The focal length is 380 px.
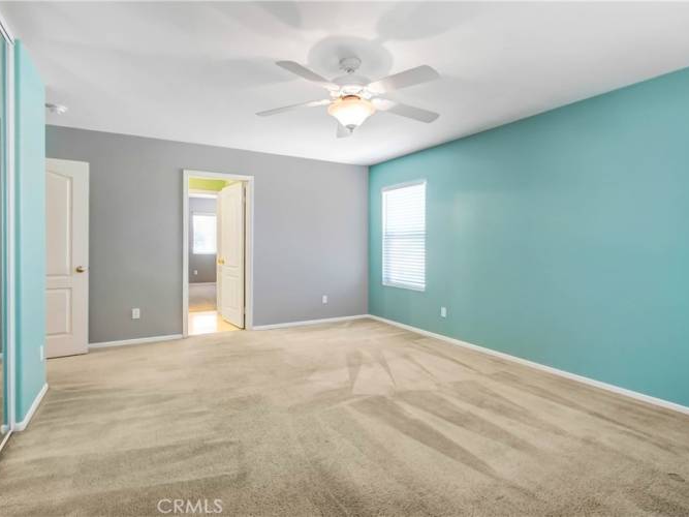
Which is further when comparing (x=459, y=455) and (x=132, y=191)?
(x=132, y=191)

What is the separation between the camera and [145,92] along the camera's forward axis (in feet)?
10.6

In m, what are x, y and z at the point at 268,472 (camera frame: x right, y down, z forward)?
(-0.42, 1.16, 2.04)

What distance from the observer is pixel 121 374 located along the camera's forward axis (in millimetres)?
3507

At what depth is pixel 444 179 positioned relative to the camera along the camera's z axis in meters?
4.93

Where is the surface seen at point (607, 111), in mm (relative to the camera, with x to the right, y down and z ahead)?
(2256, -1264, 3290)

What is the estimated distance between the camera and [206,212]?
10.6 meters

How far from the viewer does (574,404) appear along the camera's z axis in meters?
2.97

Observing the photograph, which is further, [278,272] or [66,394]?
[278,272]

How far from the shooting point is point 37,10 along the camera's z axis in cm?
213

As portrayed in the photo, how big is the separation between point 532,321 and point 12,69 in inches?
184

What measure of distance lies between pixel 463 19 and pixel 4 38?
275 centimetres

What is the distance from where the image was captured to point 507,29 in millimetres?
2328

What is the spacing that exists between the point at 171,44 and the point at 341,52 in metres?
1.12

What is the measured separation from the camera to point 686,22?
2.27m

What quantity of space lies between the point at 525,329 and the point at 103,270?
4.79 metres

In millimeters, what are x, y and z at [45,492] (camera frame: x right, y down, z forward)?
(-1477, 1156, 1840)

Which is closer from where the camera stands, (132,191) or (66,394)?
(66,394)

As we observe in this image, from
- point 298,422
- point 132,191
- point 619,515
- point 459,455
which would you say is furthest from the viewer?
point 132,191

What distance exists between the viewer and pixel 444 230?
16.2 feet

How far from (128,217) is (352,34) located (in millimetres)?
3587

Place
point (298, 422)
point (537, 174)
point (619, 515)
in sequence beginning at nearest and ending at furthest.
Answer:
point (619, 515) → point (298, 422) → point (537, 174)

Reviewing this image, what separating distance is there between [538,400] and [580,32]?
2.62 m
